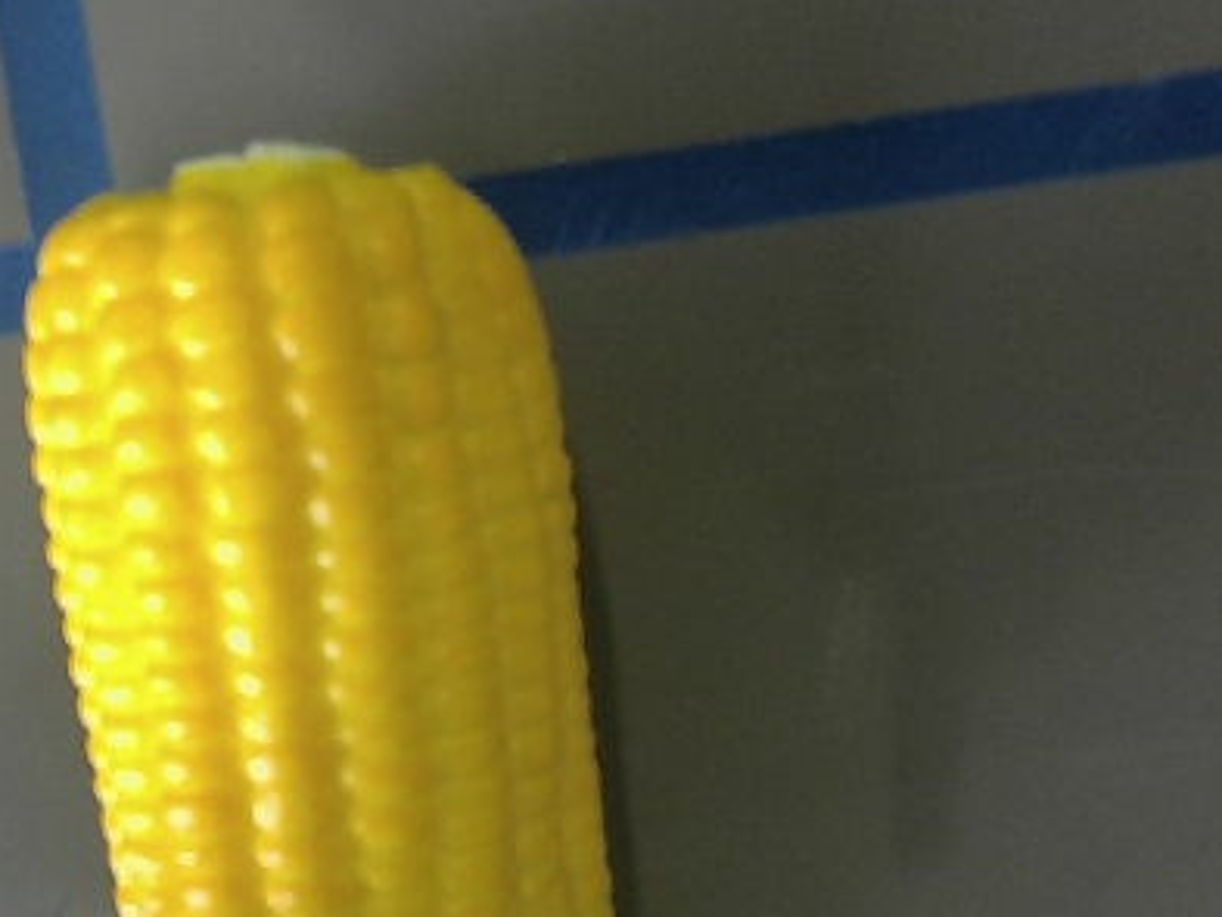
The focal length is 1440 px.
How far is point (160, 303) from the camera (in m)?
0.117
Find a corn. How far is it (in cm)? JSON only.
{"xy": [303, 467], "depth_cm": 11.9}
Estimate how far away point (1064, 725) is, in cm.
17.5
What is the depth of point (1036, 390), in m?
0.168
